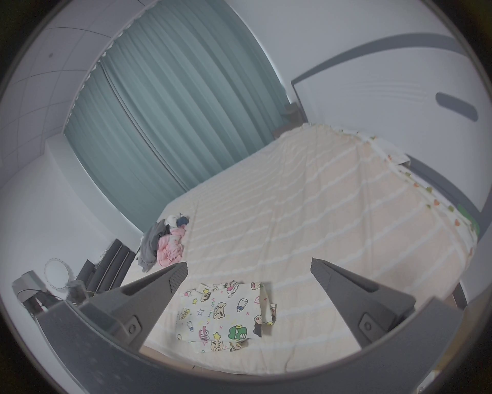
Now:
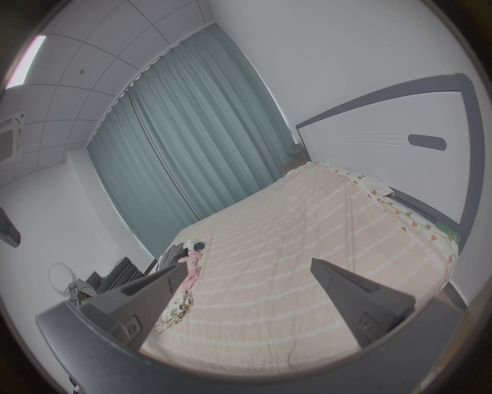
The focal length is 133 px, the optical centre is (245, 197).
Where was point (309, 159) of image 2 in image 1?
[306, 120]
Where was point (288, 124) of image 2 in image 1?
[282, 80]
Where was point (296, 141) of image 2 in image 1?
[291, 101]
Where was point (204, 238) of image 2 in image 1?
[189, 212]
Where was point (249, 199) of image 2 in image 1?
[238, 166]
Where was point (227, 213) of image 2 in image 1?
[214, 182]
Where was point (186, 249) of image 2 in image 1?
[167, 226]
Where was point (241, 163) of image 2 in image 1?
[228, 126]
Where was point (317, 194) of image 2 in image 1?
[320, 155]
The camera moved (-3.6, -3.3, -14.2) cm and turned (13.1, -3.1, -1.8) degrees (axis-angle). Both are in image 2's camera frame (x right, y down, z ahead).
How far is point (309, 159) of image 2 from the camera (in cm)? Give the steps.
Match in image 1: (306, 120)
Lens distortion: too large to triangulate
Depth by eye ~ 136.4 cm
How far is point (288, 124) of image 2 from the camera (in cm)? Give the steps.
Match in image 1: (282, 80)
Lens distortion: too large to triangulate
Depth by eye ~ 145.6 cm
